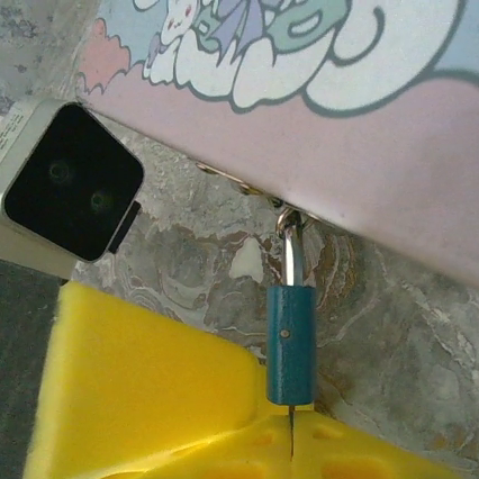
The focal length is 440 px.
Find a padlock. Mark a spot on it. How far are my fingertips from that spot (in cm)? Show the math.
Where the fingertips would meet: at (292, 436), depth ≈ 9.3 cm
Padlock: at (291, 358), depth ≈ 9.0 cm
Ahead = object depth - fingertip depth = 9.0 - 9.3 = -0.3 cm
Right of the fingertips ≈ 0.0 cm
Down from the fingertips ≈ -1.7 cm
Total distance = sqrt(ahead^2 + right^2 + down^2) = sqrt((-0.3)^2 + 0.0^2 + (-1.7)^2) = 1.7 cm
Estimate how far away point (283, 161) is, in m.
0.070
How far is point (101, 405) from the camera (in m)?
0.072
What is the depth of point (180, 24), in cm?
9.4
